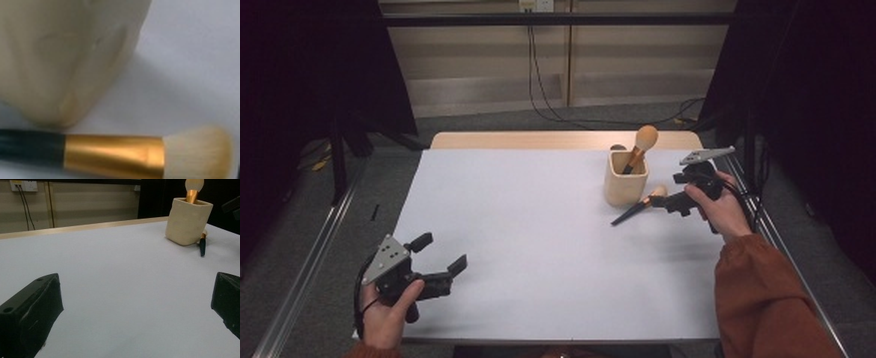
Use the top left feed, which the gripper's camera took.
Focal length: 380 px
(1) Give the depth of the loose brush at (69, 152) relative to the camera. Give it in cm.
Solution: 17.8
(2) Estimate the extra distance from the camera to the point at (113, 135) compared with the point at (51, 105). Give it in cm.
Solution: 3.3
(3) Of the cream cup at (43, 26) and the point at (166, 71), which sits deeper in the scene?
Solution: point at (166, 71)
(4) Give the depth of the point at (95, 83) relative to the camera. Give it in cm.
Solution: 18.1
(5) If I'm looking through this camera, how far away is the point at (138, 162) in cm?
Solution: 18.1
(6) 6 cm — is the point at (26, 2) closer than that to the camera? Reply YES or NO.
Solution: NO
